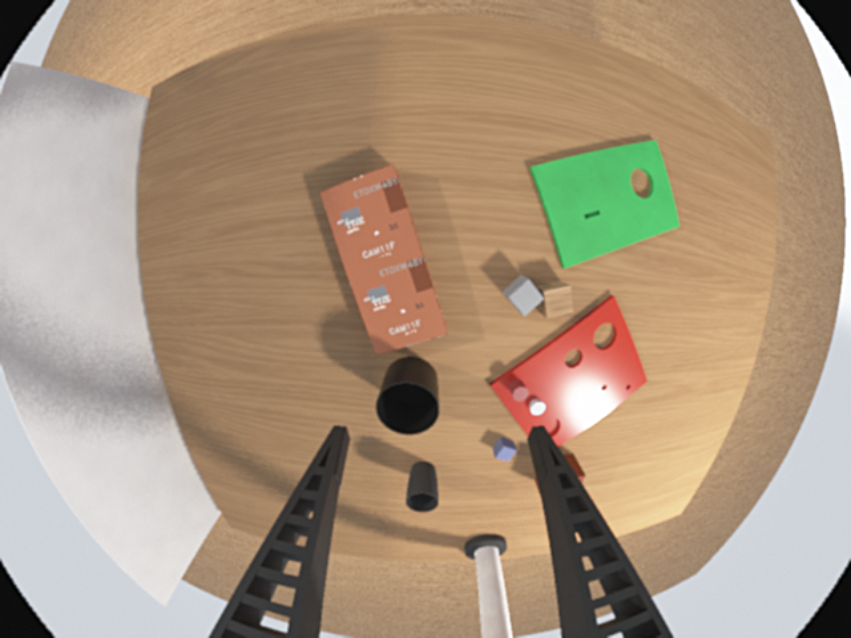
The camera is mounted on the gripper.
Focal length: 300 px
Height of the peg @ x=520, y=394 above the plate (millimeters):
22
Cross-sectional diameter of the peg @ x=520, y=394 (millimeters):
21
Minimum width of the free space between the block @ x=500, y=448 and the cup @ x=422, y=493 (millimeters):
92
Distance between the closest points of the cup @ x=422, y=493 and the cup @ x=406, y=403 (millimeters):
105
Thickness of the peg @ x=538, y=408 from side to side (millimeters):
21
